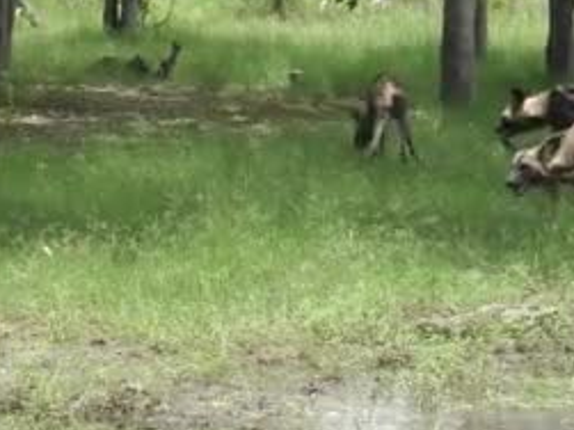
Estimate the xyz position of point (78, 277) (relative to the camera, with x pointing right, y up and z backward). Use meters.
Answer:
(-1.47, -0.44, -14.34)

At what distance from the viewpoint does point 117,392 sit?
11692mm

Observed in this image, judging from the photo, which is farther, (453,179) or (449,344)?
(453,179)

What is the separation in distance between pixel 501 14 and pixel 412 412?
1002 inches

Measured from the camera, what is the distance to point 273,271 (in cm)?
1495

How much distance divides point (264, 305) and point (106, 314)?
3.74ft

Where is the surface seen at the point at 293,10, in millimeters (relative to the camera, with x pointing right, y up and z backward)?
(126, 3757, -37431)

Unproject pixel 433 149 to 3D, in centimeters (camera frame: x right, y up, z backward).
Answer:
(153, 69, -2154)

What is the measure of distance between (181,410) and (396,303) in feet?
10.5

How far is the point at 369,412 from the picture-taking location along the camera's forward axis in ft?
38.3

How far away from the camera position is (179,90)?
1061 inches

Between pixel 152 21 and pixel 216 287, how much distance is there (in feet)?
68.3

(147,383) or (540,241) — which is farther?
(540,241)

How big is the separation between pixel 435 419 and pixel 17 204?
6435 millimetres

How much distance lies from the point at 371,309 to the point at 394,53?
1570cm

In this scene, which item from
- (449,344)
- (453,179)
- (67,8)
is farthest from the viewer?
(67,8)

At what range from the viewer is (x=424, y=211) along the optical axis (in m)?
17.5

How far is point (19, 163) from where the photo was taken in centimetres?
1925

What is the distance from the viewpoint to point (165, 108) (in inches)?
983

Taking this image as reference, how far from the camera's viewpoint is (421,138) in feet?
73.3

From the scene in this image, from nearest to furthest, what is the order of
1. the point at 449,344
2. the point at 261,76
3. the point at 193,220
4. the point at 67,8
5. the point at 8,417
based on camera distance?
the point at 8,417 < the point at 449,344 < the point at 193,220 < the point at 261,76 < the point at 67,8

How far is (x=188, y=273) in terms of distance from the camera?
48.1 feet

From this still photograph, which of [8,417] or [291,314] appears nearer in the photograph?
[8,417]
